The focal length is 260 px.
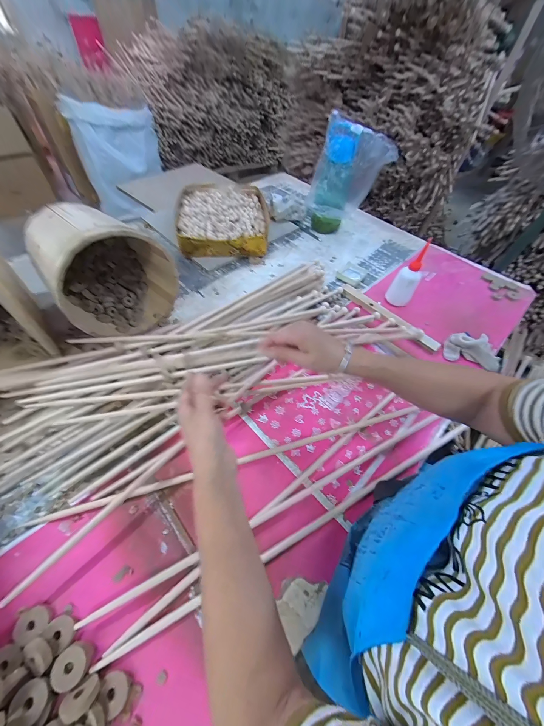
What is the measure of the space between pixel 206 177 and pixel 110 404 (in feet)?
5.06

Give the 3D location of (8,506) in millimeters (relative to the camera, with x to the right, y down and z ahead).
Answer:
(-399, 217, 389)

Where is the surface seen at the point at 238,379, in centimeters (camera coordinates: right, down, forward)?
(-7.1, 3.5, 55.4)

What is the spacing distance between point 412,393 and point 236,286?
1.725 feet

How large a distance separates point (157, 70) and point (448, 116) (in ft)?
6.41

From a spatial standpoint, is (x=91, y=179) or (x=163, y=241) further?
(x=91, y=179)

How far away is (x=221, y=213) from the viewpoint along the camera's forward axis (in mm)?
859

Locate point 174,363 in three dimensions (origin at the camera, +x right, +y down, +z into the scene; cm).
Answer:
(-19.1, 0.0, 50.3)

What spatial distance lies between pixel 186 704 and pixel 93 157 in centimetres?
241.5

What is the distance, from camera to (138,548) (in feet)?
1.22

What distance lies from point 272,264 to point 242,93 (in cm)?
221.6

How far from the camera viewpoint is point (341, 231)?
91.7 cm

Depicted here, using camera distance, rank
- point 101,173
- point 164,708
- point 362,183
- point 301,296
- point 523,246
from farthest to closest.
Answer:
point 101,173 > point 523,246 > point 362,183 > point 301,296 > point 164,708

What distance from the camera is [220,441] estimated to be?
12.20 inches

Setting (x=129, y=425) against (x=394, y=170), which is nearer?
(x=129, y=425)

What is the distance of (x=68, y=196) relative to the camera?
2.05m

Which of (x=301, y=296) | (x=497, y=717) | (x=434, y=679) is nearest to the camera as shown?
(x=497, y=717)

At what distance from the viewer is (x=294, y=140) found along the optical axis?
1414 millimetres

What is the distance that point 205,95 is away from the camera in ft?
6.19

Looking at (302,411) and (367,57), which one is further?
(367,57)

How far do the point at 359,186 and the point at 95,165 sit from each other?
1822 millimetres

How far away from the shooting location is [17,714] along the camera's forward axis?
0.27 meters

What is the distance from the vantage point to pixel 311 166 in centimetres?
142.2
